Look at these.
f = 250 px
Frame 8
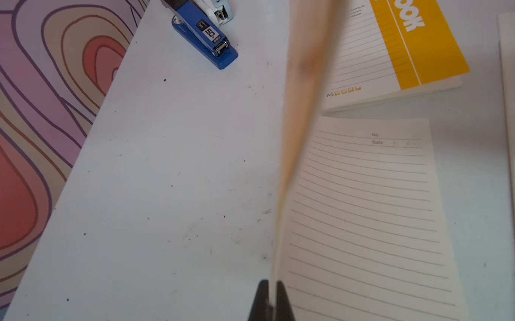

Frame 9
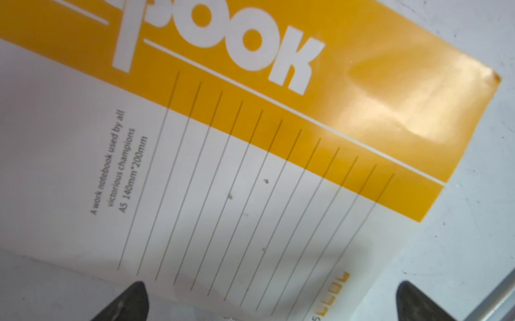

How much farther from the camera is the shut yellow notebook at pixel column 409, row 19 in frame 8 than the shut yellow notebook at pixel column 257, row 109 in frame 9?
6.2 inches
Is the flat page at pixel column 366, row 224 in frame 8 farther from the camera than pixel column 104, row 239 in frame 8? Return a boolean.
False
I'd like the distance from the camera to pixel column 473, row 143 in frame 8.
8.3 inches
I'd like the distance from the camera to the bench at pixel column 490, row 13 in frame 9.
5.8 inches
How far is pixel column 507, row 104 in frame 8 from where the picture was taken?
8.4 inches
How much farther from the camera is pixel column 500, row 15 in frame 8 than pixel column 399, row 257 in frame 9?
4.3 inches
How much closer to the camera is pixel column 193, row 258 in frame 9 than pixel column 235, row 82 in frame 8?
7.7 inches
